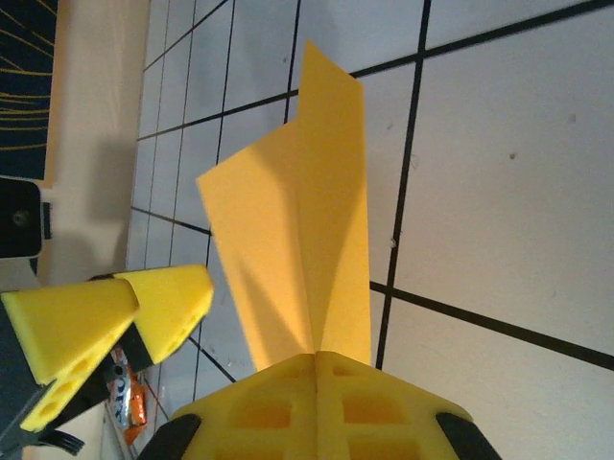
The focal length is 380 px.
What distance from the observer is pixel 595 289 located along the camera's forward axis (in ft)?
0.344

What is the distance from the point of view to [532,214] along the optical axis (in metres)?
0.119

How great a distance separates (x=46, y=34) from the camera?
0.541 m

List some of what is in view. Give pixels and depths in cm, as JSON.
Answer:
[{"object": "paper plane", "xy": [297, 240], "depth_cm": 12.3}]

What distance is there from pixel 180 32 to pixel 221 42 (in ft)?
0.426

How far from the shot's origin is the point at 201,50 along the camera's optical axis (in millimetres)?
366

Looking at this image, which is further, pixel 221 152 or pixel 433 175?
pixel 221 152

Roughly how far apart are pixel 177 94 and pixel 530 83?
38.3 cm

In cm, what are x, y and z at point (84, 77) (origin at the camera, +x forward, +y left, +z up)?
(57.4, 33.9, 24.0)

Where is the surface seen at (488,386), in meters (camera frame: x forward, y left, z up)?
(0.128, -0.062, -0.052)

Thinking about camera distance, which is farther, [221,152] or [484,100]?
[221,152]

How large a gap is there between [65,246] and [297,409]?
0.641 metres

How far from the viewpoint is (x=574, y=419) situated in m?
0.108

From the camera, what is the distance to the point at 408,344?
6.11 inches

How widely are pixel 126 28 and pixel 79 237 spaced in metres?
0.340

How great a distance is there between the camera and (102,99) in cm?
59.0

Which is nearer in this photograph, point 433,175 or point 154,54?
point 433,175

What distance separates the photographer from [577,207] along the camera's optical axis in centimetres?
11.0
